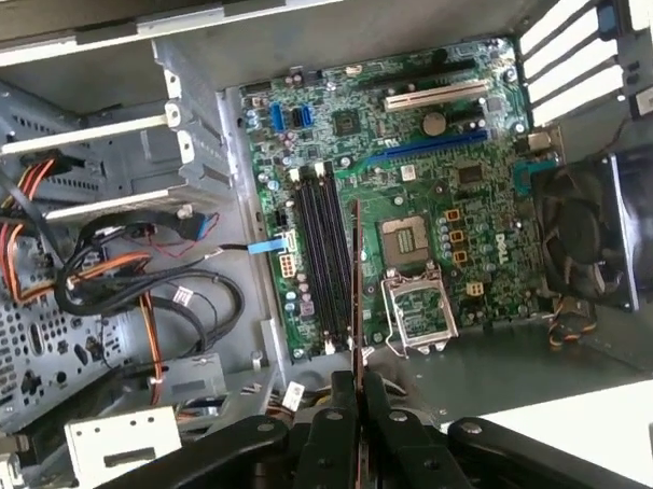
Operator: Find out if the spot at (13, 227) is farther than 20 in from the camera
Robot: no
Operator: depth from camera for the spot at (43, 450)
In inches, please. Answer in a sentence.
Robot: The distance from the camera to the spot at (43, 450) is 9.7 in.
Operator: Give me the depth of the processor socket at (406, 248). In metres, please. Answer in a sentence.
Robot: Measured from the camera, the processor socket at (406, 248) is 0.373 m away.
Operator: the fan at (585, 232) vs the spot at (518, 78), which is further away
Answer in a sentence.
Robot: Of the fan at (585, 232) and the spot at (518, 78), the camera is farther from the spot at (518, 78).
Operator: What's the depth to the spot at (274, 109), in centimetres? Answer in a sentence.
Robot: Seen from the camera, the spot at (274, 109) lies at a depth of 36.4 cm.
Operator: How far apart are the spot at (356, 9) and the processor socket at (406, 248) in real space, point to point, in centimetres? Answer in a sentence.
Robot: The distance of the spot at (356, 9) from the processor socket at (406, 248) is about 19.0 cm.
